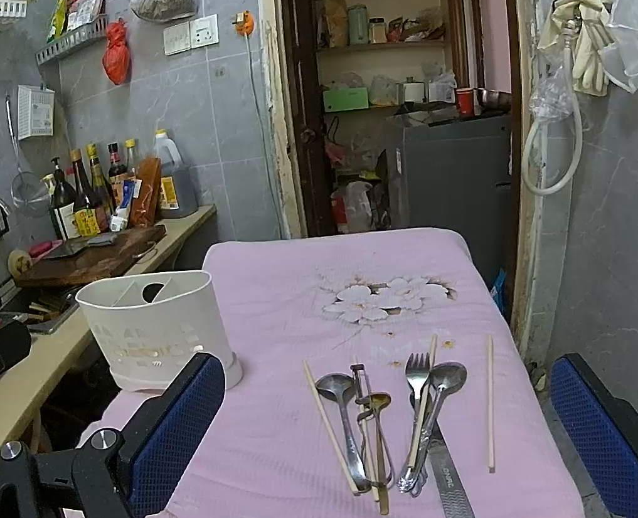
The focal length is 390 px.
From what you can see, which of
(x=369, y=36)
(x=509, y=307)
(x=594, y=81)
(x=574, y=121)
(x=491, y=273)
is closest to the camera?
(x=594, y=81)

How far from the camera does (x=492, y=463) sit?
265 mm

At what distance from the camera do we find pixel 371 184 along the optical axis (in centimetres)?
208.0

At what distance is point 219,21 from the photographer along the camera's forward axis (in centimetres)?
88.7

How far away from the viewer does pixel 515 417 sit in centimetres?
30.7

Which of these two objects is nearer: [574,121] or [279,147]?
[574,121]

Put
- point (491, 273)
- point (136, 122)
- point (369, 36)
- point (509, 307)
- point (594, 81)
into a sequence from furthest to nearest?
1. point (369, 36)
2. point (491, 273)
3. point (509, 307)
4. point (136, 122)
5. point (594, 81)

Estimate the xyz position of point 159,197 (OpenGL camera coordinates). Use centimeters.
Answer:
(-45.9, 16.9, -102.5)

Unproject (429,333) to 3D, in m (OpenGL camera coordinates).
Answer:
(0.133, -0.092, -0.451)

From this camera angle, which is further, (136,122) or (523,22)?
(136,122)

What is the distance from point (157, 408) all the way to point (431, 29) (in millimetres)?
2379

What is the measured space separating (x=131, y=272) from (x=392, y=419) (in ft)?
2.052

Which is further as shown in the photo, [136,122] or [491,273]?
[491,273]

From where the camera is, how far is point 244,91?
0.974 meters

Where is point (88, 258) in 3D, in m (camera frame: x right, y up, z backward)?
(-0.546, -0.003, -0.790)

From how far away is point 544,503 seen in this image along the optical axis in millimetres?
216

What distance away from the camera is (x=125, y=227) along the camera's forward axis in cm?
100.0

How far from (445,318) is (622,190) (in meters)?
0.605

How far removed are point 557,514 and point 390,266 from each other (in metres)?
0.471

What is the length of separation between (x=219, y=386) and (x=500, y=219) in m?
1.510

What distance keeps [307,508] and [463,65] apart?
219.4cm

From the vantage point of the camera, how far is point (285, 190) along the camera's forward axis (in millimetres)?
1088

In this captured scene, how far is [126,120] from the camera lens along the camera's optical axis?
3.390 feet
